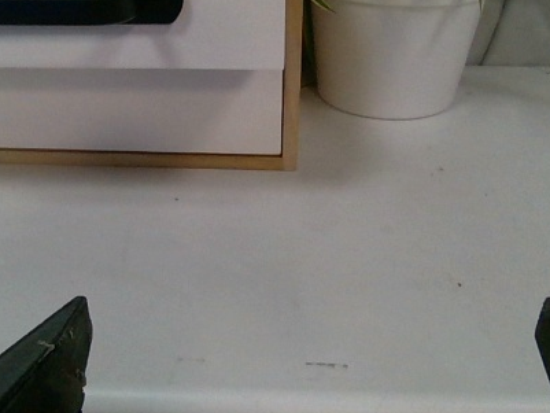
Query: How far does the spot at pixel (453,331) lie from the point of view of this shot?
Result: It's 29.9 cm away.
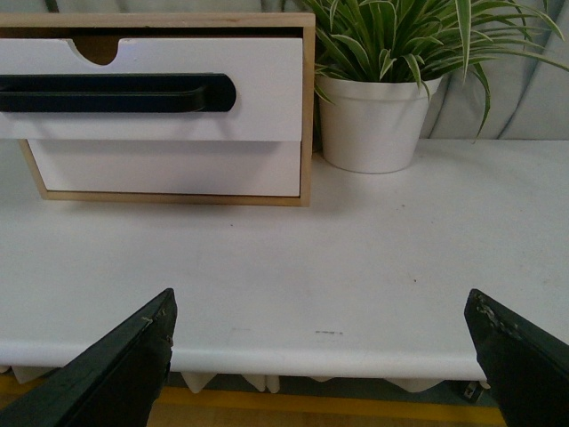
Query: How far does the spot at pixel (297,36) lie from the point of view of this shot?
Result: It's 34.2 cm away.
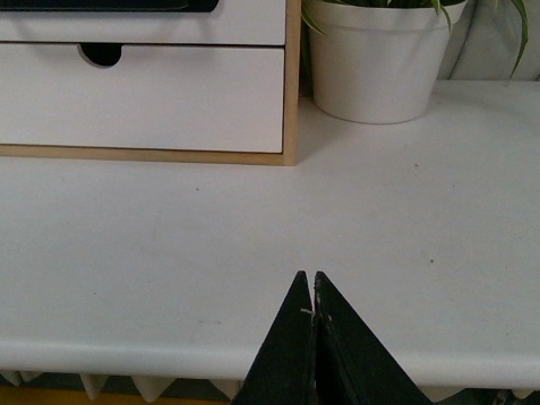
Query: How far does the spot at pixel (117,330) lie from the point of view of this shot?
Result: It's 27.5 cm away.
